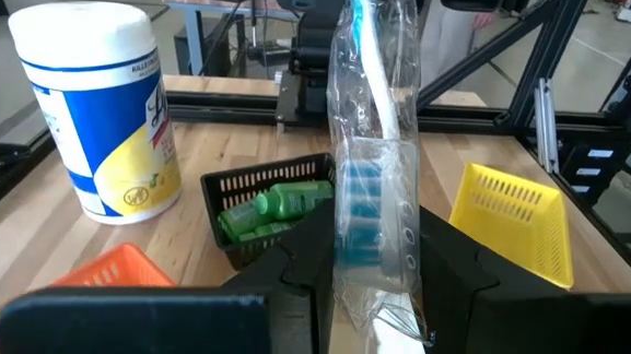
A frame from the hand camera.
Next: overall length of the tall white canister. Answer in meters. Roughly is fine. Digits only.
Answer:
0.22
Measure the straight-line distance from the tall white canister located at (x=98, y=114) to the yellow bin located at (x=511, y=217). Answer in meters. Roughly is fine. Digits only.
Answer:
0.47
